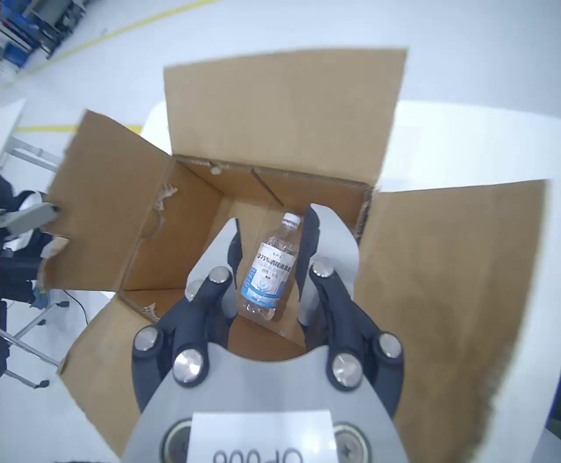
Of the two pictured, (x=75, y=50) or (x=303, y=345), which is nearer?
(x=303, y=345)

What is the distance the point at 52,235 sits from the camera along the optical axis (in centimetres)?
24.1

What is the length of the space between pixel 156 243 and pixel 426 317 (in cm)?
37.2

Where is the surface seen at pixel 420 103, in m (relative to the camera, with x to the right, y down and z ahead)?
(0.271, -0.224, 0.363)

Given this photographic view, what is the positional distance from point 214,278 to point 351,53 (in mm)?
226

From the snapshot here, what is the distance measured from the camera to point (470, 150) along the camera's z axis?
12.57 inches

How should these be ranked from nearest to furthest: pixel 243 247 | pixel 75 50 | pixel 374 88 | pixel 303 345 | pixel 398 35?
pixel 374 88, pixel 303 345, pixel 243 247, pixel 398 35, pixel 75 50

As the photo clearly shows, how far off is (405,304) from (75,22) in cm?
551.3

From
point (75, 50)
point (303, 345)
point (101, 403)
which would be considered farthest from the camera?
point (75, 50)

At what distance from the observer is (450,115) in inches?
13.42

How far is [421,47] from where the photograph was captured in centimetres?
101.6

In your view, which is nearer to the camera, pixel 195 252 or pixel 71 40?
pixel 195 252

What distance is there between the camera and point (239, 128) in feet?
0.86

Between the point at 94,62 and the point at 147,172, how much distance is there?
10.985 feet

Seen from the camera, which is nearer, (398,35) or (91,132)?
(91,132)

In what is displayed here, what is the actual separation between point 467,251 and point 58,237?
400mm

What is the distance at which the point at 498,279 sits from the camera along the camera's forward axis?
4.25 inches

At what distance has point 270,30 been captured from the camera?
1423 millimetres

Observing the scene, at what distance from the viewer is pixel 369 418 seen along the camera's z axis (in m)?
0.05

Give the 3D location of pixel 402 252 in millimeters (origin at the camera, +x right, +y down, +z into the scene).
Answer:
(103, 21, 163)

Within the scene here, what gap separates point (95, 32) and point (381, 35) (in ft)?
12.21

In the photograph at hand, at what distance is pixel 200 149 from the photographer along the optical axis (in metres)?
0.30

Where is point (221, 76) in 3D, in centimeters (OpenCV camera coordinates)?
(-6.3, -18.3, 25.1)
